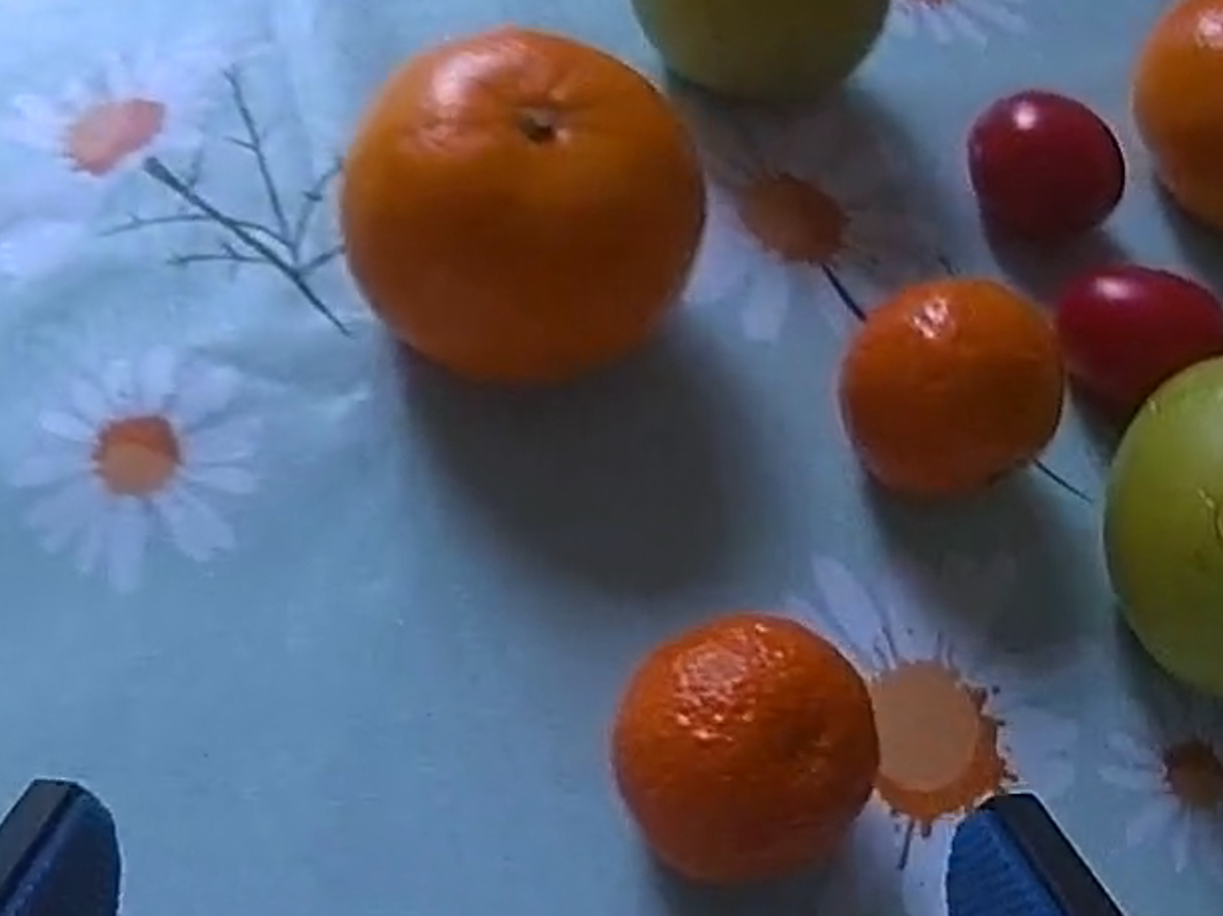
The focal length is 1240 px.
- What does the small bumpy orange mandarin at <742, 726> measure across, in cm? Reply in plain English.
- Close to 3.4 cm.
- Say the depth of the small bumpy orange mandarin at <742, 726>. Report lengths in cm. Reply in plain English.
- The depth is 15.0 cm.
